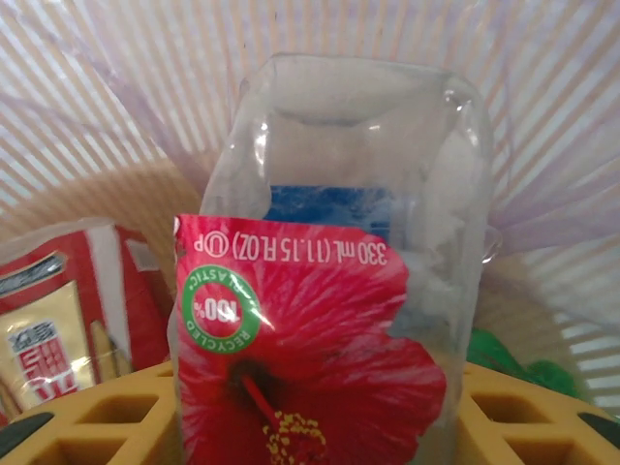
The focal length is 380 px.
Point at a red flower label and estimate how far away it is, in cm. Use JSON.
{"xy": [295, 377], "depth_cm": 5.7}
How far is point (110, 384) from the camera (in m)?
0.074
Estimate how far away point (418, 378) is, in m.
0.060
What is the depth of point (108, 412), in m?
0.070
